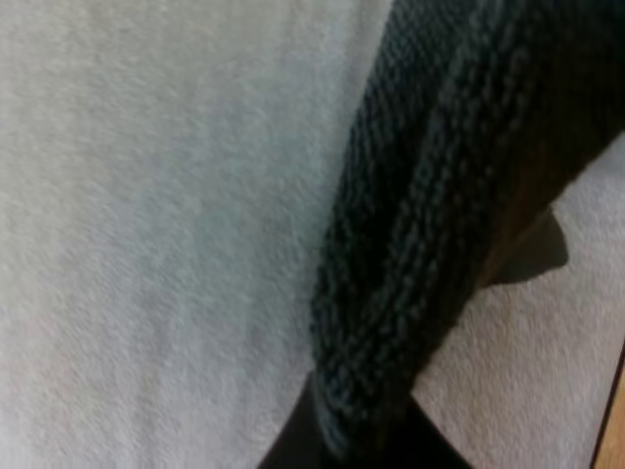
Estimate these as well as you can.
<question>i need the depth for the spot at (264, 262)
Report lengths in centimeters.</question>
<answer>About 37.2 cm.</answer>
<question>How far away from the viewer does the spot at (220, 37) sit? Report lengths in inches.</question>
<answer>About 13.7 in.</answer>
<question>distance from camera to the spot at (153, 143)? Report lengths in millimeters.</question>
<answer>About 376 mm.</answer>
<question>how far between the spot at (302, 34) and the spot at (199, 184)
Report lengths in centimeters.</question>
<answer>About 11.1 cm.</answer>
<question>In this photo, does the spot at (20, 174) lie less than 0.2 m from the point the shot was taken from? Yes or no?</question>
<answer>No.</answer>
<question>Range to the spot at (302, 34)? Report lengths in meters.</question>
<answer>About 0.332 m.</answer>
